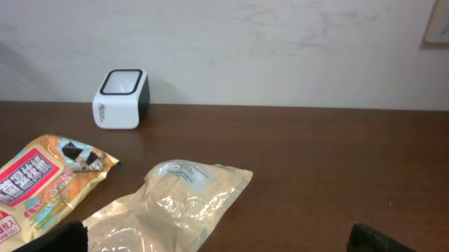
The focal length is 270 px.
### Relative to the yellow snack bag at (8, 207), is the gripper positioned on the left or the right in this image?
right

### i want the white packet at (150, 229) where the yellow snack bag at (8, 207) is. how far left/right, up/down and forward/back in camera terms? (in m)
left: 0.155 / up: 0.022 / forward: 0.006

